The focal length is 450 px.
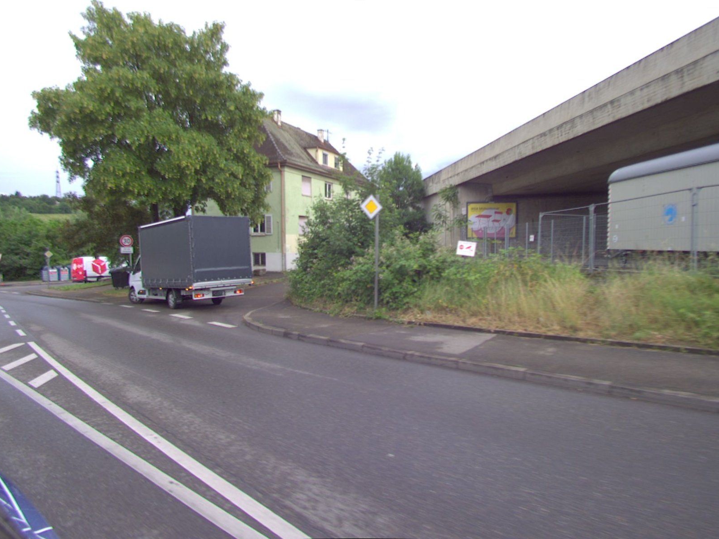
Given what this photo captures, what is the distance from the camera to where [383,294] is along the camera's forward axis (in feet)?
35.0

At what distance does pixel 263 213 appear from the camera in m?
31.3

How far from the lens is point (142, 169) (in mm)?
19805

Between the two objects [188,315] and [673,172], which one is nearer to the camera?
[673,172]

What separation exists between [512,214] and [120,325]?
2877 cm

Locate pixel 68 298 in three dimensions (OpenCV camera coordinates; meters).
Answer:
(-17.22, 1.68, 26.65)

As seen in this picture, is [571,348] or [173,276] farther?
[173,276]

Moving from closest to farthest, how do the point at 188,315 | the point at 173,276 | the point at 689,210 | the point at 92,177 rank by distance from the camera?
the point at 689,210 → the point at 188,315 → the point at 173,276 → the point at 92,177

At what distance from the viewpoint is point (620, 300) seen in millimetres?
7623

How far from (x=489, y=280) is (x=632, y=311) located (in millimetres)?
2733

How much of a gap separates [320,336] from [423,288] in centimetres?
289

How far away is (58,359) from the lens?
315 inches

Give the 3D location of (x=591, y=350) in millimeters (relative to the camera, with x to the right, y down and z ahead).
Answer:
(3414, 1152, 6568)

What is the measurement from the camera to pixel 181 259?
15642mm

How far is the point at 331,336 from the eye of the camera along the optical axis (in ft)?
28.9

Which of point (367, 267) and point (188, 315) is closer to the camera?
point (367, 267)

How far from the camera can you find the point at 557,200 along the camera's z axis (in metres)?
33.4

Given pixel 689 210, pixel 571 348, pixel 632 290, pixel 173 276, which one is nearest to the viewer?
pixel 571 348

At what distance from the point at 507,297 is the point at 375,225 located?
15.8 ft

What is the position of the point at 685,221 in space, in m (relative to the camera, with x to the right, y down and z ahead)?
(7.78, -1.12, 10.63)

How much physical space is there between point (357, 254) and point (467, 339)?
5663 millimetres

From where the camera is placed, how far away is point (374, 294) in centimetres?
1094

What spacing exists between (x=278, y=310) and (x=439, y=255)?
666 centimetres
